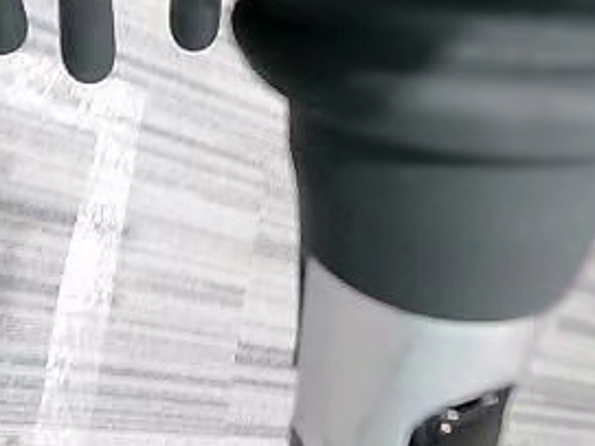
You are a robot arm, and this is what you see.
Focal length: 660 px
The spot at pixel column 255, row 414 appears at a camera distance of 77.0 centimeters.
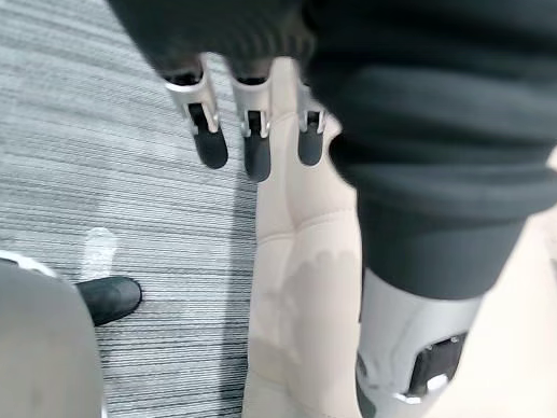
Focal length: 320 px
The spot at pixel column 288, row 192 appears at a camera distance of 45.5 centimeters.
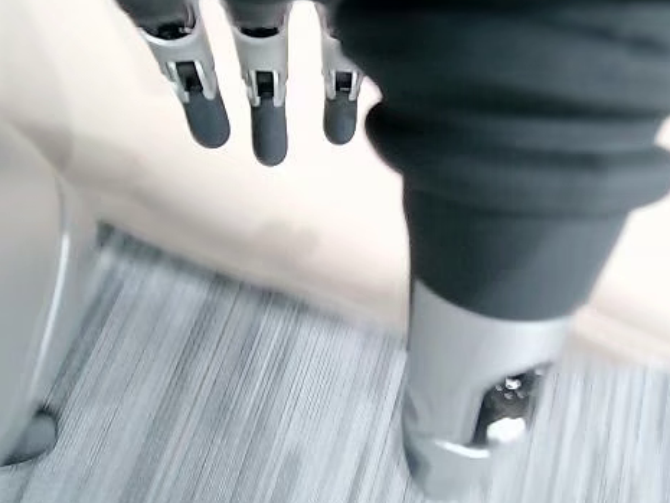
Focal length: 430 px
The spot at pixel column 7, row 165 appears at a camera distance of 18.4 centimeters.
